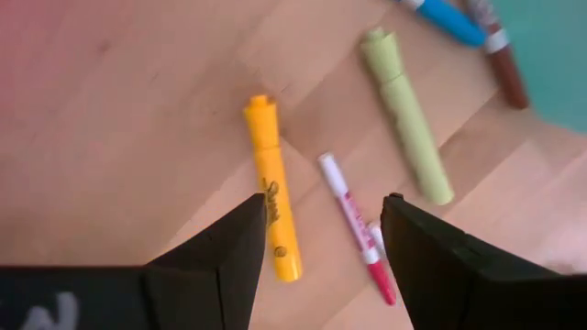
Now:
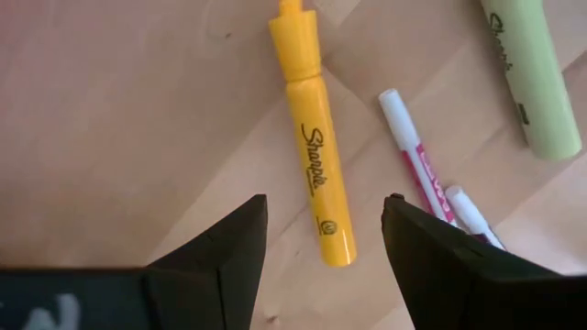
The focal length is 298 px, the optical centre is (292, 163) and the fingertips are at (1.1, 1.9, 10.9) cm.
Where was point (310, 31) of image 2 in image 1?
[272, 118]
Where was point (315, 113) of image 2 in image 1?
[274, 170]
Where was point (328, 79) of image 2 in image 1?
[284, 145]
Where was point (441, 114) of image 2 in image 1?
[362, 171]
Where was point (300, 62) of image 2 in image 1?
[265, 137]
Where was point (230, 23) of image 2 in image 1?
[217, 105]
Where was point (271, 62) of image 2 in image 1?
[244, 134]
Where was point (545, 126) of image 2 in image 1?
[429, 183]
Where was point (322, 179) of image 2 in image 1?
[277, 216]
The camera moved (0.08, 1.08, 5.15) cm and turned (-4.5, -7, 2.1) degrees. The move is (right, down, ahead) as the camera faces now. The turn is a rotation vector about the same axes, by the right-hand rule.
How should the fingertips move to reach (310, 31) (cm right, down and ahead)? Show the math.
In image 1: (272, 118)
Lens distortion: small
With the camera's turn undone = (272, 118) rotated by (4.5, 7, -2.1) degrees = (306, 94)
Disparity in y = 94 − 31 = 63 px
Pixels from centre = 94 − 163 = -69 px
Depth = (focal length × move down − pixels from centre × move ahead) ÷ disparity = (298 × 1.08 − (-69) × 5.15) ÷ 63 = (321.84 − (-355.35)) ÷ 63 = 677.19 ÷ 63 = 10.7 cm
Right of the camera = (x − centre x) × depth ÷ focal length = (310 − 292) × 10.7 ÷ 298 = 0.6 cm
Down from the camera = (y − centre y) × depth ÷ focal length = (31 − 163) × 10.7 ÷ 298 = -4.7 cm
From the fingertips = (right, down, depth) − fingertips = (0.6, -4.7, 10.7) − (1.1, 1.9, 10.9) = (-0.5, -6.6, -0.2) cm
Between the fingers? no
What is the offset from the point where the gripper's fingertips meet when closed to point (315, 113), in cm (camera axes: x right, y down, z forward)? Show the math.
In image 1: (274, 170)
Lens distortion: small
With the camera's turn undone = (274, 170) rotated by (4.5, 7, -2.1) degrees = (310, 147)
Disparity in y = 147 − 113 = 34 px
Pixels from centre = 147 − 163 = -16 px
Depth = (focal length × move down − pixels from centre × move ahead) ÷ disparity = (298 × 1.08 − (-16) × 5.15) ÷ 34 = (321.84 − (-82.4)) ÷ 34 = 404.24 ÷ 34 = 11.9 cm
Right of the camera = (x − centre x) × depth ÷ focal length = (315 − 292) × 11.9 ÷ 298 = 0.9 cm
Down from the camera = (y − centre y) × depth ÷ focal length = (113 − 163) × 11.9 ÷ 298 = -2.0 cm
From the fingertips = (right, down, depth) − fingertips = (0.9, -2.0, 11.9) − (1.1, 1.9, 10.9) = (-0.2, -3.9, 1.0) cm
Between the fingers? no
